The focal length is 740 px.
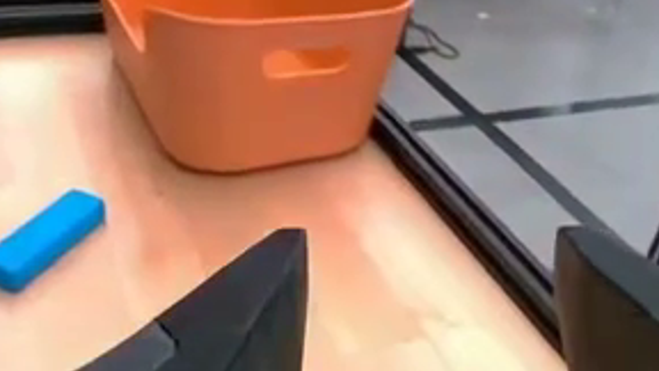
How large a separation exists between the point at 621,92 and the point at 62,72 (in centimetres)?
242.8

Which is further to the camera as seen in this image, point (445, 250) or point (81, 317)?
point (445, 250)

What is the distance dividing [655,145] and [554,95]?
15.45 inches

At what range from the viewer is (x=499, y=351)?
0.397 meters

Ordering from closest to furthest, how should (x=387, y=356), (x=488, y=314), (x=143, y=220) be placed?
(x=387, y=356) → (x=488, y=314) → (x=143, y=220)

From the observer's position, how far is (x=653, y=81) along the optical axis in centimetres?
275.6

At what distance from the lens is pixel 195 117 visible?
18.53 inches

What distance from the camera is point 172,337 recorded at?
0.073 m

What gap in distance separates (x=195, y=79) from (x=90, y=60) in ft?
0.702

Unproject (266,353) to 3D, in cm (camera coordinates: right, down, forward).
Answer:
(-0.7, 1.8, 8.3)

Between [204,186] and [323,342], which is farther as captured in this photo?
[204,186]

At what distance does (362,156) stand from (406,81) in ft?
6.680

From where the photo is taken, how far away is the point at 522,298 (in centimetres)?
42.6

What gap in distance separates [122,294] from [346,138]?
19.5cm

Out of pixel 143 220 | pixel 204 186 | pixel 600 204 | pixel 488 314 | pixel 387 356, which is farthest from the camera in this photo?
pixel 600 204

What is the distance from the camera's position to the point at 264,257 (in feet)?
0.315

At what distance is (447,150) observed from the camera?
2.187 m

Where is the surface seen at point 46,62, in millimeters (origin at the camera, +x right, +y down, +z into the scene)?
(-231, -101, 610)

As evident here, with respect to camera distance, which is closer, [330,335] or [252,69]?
[330,335]

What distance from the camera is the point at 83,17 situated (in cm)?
65.7

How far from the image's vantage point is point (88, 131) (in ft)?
1.745

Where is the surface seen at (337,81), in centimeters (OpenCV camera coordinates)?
(0.6, -6.9, 48.4)

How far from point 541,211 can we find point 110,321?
1.727 meters
